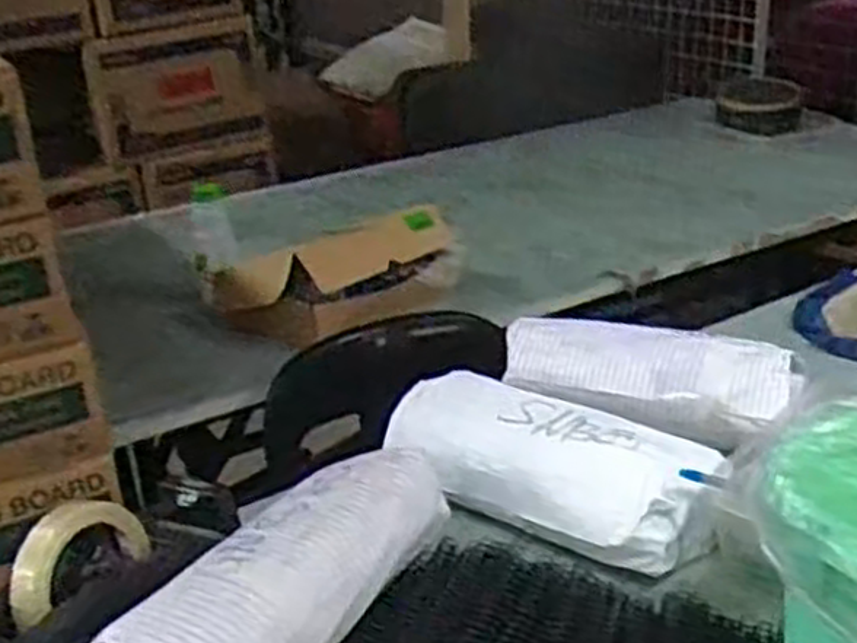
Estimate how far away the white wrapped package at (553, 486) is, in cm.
85.1
